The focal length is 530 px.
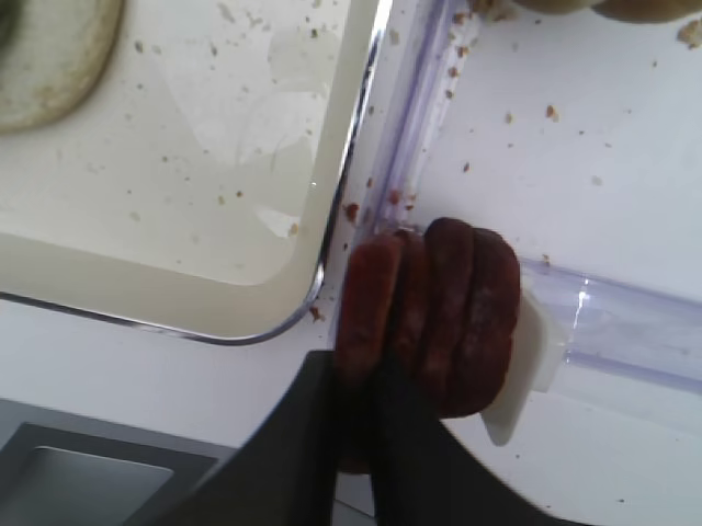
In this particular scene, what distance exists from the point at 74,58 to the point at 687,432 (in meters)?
0.253

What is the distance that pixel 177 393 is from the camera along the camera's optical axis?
20.7 centimetres

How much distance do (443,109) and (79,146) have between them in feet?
0.386

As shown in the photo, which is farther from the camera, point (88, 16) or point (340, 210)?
point (340, 210)

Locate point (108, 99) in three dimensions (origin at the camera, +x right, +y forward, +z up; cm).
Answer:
(-7.7, 16.9, 4.6)

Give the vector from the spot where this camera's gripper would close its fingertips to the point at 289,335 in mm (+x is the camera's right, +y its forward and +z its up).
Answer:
(-24, 79, 0)

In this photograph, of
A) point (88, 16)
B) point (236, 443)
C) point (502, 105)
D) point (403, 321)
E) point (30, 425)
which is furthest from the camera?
point (30, 425)

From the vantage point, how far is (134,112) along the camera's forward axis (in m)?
0.170

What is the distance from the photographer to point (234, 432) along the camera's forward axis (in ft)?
0.697

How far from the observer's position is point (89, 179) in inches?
6.97

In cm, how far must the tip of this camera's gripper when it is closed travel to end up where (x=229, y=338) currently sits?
6.4

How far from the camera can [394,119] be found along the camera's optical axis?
0.567 ft

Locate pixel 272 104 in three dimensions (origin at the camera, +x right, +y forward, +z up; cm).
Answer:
(-2.6, 16.9, 4.5)

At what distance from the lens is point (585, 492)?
22.2cm

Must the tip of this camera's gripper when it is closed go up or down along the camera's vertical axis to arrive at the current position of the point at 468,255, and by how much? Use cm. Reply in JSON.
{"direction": "up", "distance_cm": 3.1}

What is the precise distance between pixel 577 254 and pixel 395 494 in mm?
143

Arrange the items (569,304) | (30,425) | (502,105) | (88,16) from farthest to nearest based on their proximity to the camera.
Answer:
(30,425)
(569,304)
(502,105)
(88,16)

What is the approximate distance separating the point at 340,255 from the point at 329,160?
3.4 centimetres

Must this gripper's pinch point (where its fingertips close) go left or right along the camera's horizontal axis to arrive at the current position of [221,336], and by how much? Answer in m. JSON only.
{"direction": "left", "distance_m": 0.042}

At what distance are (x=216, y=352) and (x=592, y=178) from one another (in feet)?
0.481

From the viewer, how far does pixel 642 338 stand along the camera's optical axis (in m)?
0.198

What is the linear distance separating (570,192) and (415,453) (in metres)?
0.131

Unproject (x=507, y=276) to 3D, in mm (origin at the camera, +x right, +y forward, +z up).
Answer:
(36, 128, -7)

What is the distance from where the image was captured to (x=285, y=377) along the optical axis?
0.671 feet

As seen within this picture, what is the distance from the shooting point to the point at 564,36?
165 millimetres

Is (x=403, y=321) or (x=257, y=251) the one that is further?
(x=257, y=251)

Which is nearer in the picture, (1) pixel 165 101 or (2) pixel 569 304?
(1) pixel 165 101
